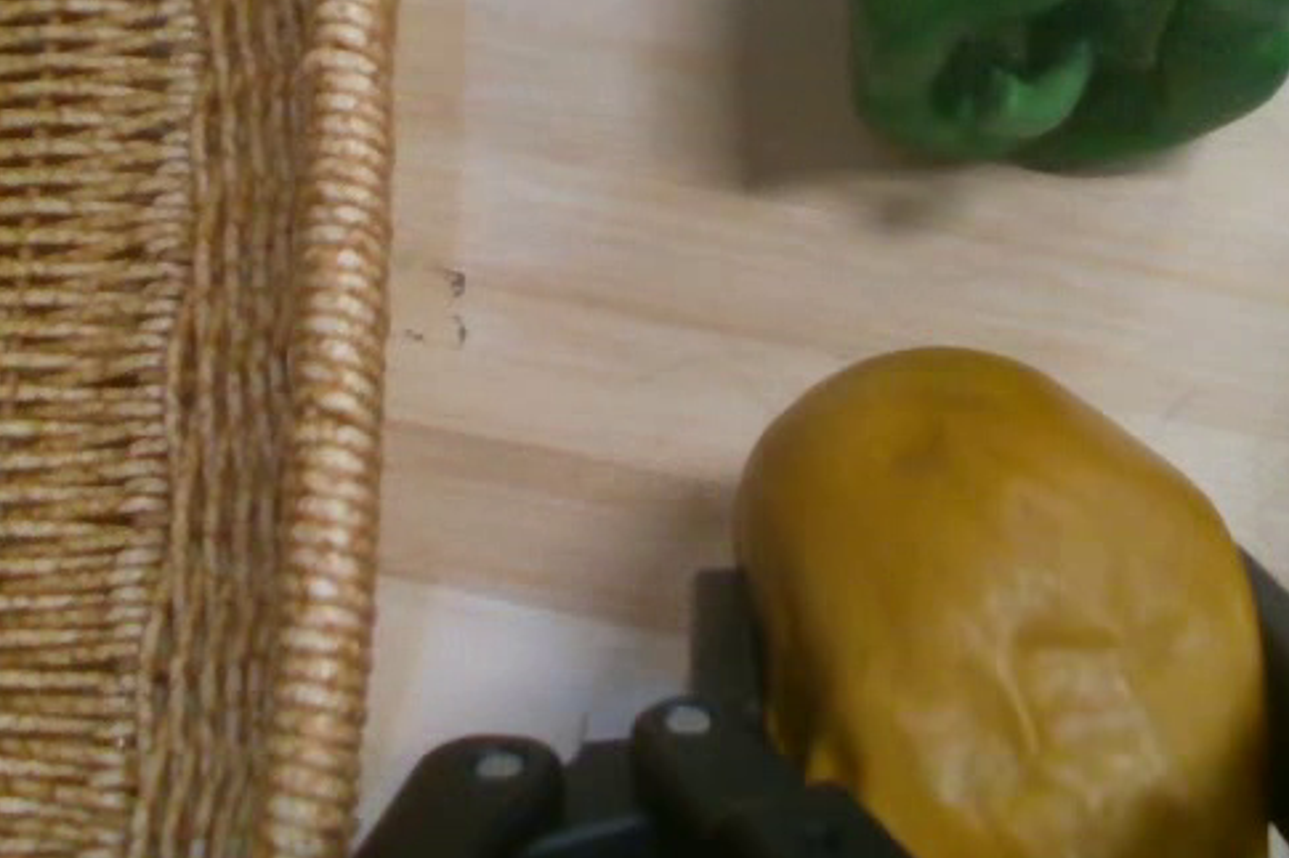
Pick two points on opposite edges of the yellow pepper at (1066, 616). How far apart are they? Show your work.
Real size ≈ 4.8 cm
Edges: (764, 629), (1255, 609)
Size in the image = √((1255 - 764)² + (629 - 609)²) = 491 px
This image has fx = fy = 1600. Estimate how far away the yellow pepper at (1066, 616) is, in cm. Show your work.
Distance from the camera = focal length × real size / size in the image = 1600 × 4.8 / 491 = 15.6 cm
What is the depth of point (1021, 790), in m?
0.14
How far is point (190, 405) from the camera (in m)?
0.25
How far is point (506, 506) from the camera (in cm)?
24.6
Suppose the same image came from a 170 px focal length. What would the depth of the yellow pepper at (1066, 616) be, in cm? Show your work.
Distance from the camera = focal length × real size / size in the image = 170 × 4.8 / 491 = 1.7 cm
